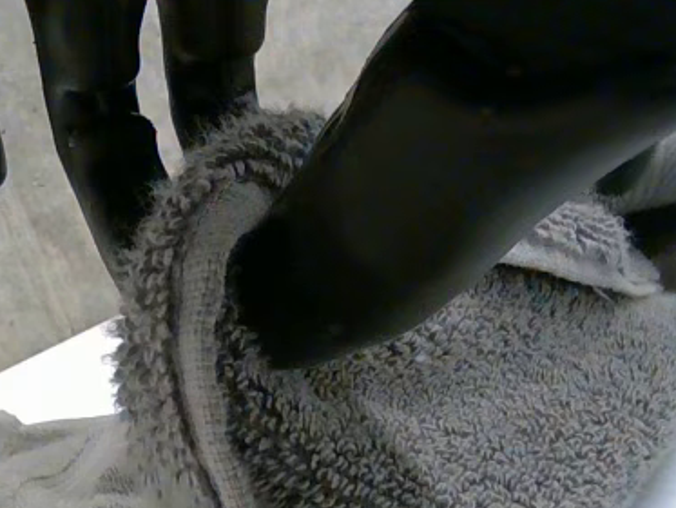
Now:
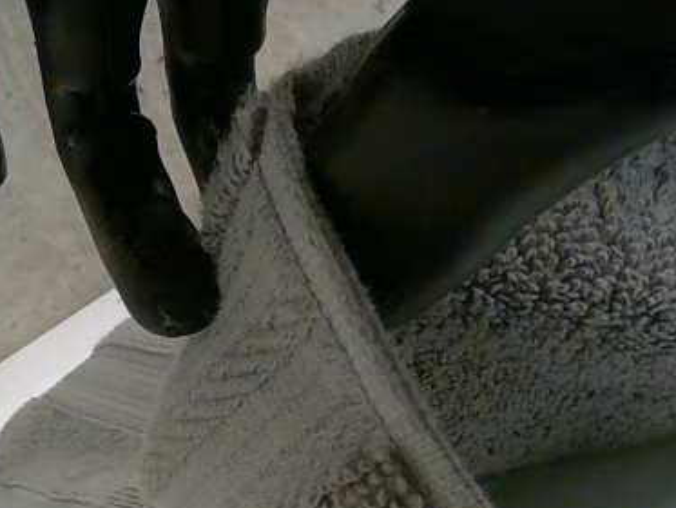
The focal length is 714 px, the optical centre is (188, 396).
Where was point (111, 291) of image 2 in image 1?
[43, 352]
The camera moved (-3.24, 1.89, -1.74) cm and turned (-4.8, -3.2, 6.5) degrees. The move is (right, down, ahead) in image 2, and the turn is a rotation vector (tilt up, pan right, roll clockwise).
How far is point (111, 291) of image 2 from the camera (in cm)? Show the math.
Same point in image 1: (43, 352)
Lens distortion: small
Without the rotation = (43, 352) rotated by (4.8, 3.2, -6.5) degrees = (76, 307)
Disparity in x = 76 - 111 = -35 px
Pixels from centre = 76 - 188 = -112 px
Depth = (focal length * move right - pixels from centre * move ahead) / disparity = (714 * (-3.24) - (-112) * (-1.74)) / (-35) = (-2313.36 - 194.88) / (-35) = -2508.24 / (-35) = 71.7 cm
